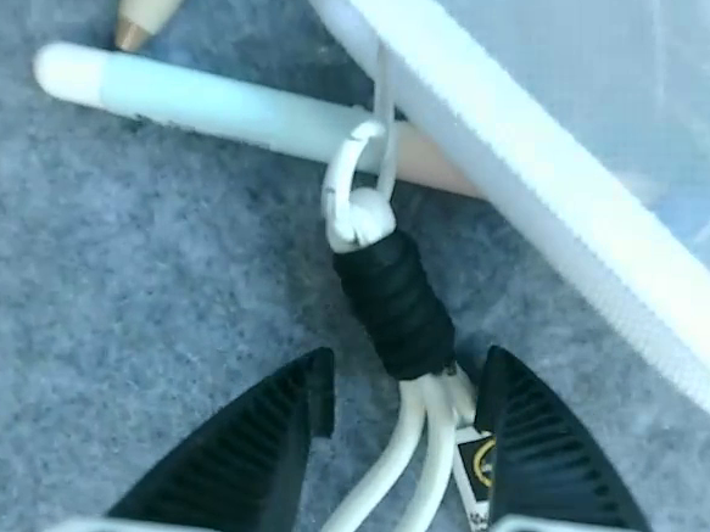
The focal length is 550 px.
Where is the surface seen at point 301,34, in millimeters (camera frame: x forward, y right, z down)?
(117, -11, -49)

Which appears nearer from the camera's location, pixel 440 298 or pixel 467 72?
pixel 467 72

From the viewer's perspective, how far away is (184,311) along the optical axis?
0.12 m

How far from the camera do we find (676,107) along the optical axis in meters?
0.12

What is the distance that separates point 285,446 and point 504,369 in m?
0.05

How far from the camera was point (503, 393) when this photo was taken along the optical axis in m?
0.11

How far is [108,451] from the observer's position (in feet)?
0.41

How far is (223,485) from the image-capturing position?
0.09m

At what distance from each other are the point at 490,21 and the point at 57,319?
0.11 m

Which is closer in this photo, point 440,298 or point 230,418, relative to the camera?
point 230,418

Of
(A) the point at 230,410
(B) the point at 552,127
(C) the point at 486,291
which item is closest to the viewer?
(B) the point at 552,127

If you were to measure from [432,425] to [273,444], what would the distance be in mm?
39

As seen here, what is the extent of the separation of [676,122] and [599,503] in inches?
3.36

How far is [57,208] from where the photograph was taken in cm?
12.0

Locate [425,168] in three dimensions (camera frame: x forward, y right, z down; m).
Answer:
(0.112, 0.014, -0.020)

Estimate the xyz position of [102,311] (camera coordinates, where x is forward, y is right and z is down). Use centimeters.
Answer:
(12.3, -5.5, 1.0)

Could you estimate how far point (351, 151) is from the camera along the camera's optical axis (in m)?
0.10

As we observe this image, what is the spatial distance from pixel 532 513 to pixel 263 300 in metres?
0.07

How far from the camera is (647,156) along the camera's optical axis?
121 millimetres

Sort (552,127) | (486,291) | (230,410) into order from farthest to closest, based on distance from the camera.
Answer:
(486,291), (230,410), (552,127)

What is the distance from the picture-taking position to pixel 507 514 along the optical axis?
0.260 ft

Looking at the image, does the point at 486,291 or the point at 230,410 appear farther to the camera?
the point at 486,291
